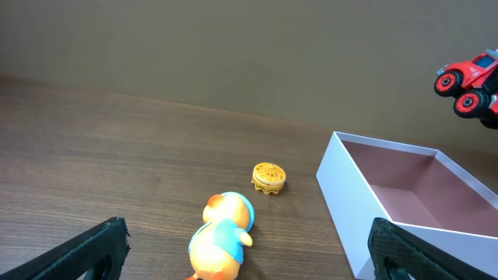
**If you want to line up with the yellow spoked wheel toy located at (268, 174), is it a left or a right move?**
right

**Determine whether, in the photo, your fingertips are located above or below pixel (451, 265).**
above

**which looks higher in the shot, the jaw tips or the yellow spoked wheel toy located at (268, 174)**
the yellow spoked wheel toy located at (268, 174)

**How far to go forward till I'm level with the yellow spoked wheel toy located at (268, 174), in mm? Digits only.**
252

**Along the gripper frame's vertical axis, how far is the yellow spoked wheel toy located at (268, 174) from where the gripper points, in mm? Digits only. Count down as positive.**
143

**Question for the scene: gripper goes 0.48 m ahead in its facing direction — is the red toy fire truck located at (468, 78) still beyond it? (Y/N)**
N

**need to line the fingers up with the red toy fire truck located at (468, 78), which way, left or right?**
right

